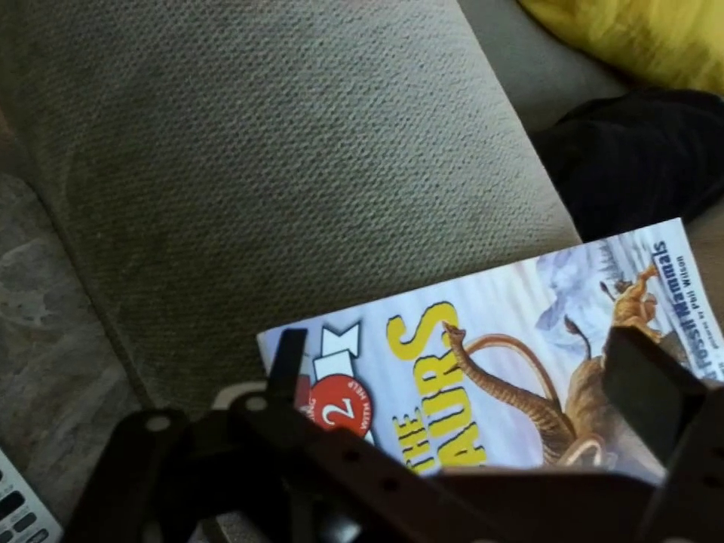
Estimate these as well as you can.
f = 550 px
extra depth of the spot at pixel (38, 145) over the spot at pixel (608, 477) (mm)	152
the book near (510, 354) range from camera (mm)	228
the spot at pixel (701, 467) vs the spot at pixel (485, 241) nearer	spot at pixel (701, 467)
